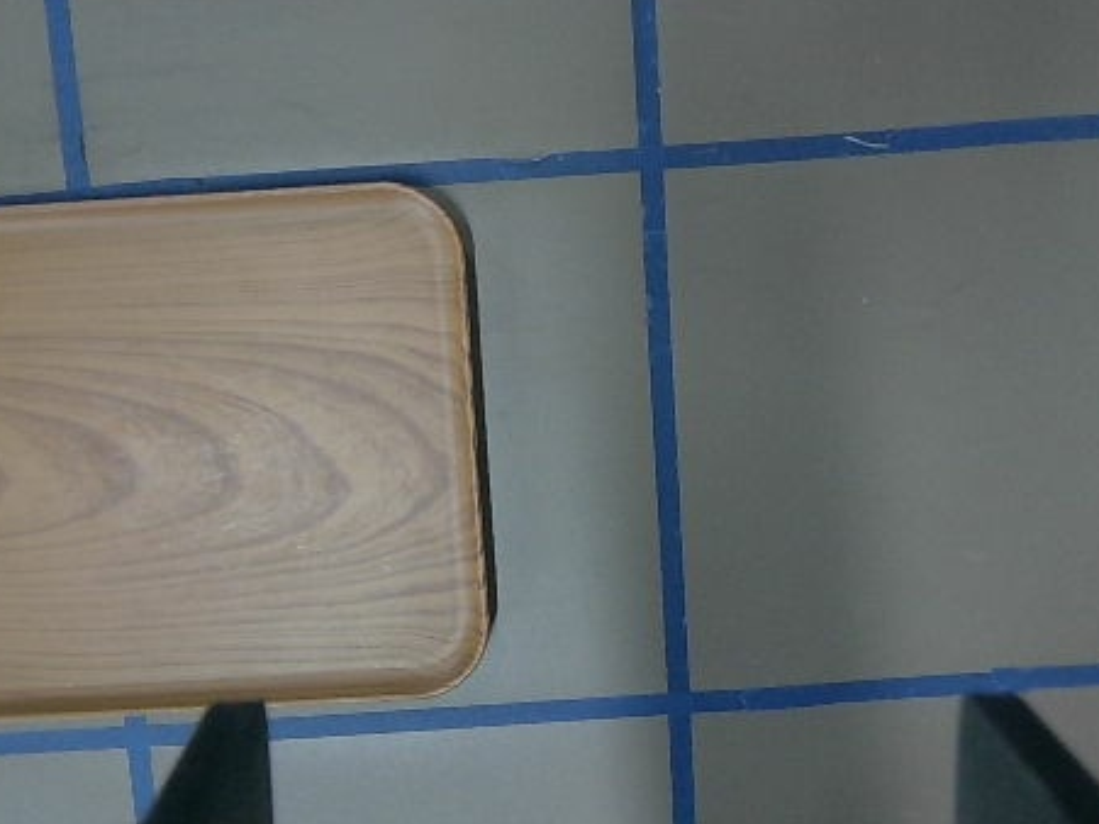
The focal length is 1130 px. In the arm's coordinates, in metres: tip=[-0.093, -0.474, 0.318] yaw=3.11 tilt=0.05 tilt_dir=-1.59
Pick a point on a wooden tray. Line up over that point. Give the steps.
Wooden tray: pixel (135, 452)
Spot straight below the gripper: (554, 406)
Offset right in the picture: about -0.184 m
Offset up in the picture: about -0.015 m
Picture right, in the arm's axes = (cos(yaw), sin(yaw)) = (cos(3.11), sin(3.11)) = (-1.000, 0.032)
Picture up, in the arm's axes = (-sin(yaw), cos(yaw)) = (-0.032, -1.000)
Move = offset right * picture right + offset up * picture up = -0.184 * (-1.000, 0.032) + (-0.015) * (-0.032, -1.000) = (0.184, 0.009) m
Target = tip + move = (-0.093, -0.474) + (0.184, 0.009) = (0.091, -0.465) m
Distance to move = sqrt(0.184^2 + 0.009^2) = 0.184 m
Lined up to begin with (within 0.02 m)? 0.184 >= 0.02, so no
